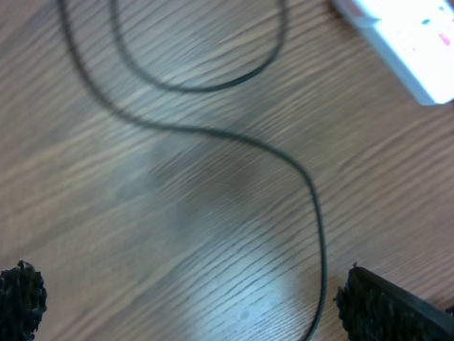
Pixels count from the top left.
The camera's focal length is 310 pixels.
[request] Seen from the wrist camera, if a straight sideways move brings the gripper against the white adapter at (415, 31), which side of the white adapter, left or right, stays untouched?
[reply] right
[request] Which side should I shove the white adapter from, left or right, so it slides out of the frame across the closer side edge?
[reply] left
